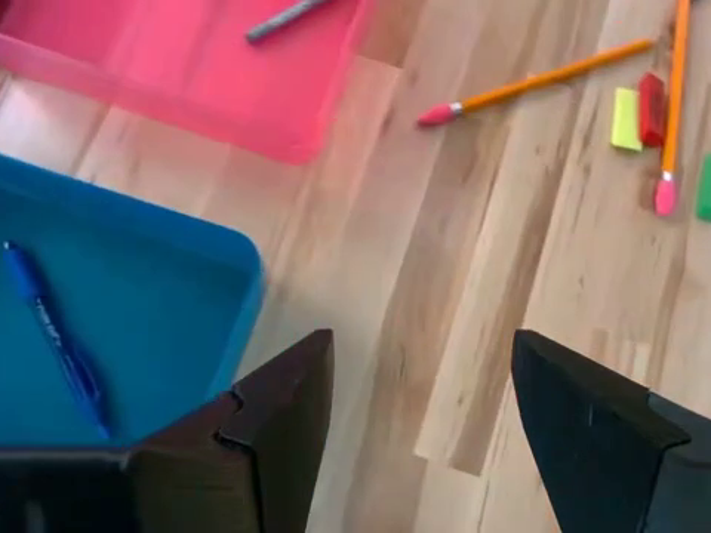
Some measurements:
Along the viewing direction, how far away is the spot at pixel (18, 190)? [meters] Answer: 0.323
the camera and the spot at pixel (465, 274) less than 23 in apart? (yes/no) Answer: yes
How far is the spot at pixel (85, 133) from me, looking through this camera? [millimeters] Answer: 336
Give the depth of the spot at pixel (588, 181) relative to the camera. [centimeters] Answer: 32.8
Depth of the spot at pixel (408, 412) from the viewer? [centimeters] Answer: 29.8
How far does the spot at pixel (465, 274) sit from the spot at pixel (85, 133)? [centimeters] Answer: 27.4
